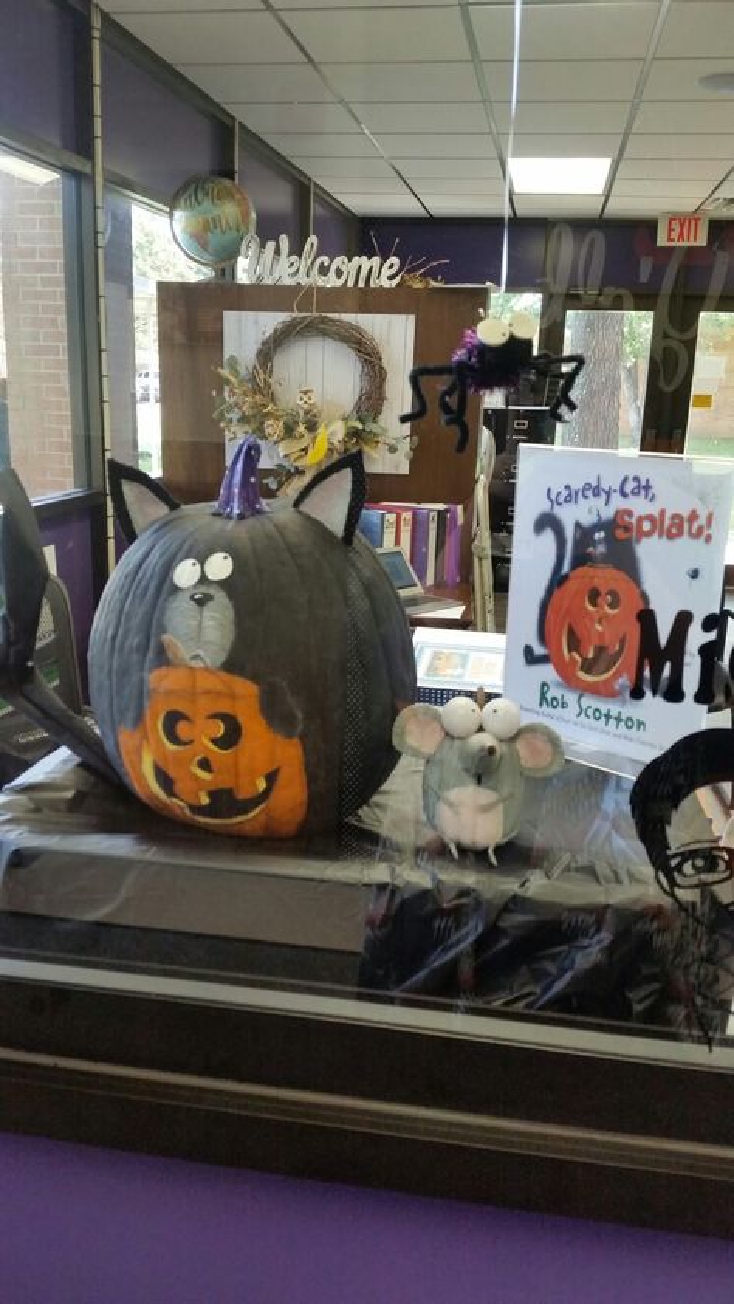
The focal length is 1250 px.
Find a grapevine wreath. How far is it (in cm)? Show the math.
Position in the image: (305, 414)
Edge pixels: (214, 412), (384, 394)
Span in pixels = sqrt((384 - 214)^2 + (412 - 394)^2) = 171 px
Physical span ≈ 44.8 cm
Distance from the camera = focal length * physical span / span in pixels = 1250 * 44.8 / 171 = 327.5 cm
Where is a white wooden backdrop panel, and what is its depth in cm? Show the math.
Position in the image: (335, 370)
Edge pixels: (223, 316), (411, 404)
Span in pixels = sqrt((411 - 223)^2 + (404 - 316)^2) = 208 px
Physical span ≈ 53.4 cm
Distance from the camera = focal length * physical span / span in pixels = 1250 * 53.4 / 208 = 320.9 cm
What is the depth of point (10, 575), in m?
3.33
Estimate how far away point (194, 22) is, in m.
3.62
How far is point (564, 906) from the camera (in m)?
2.90
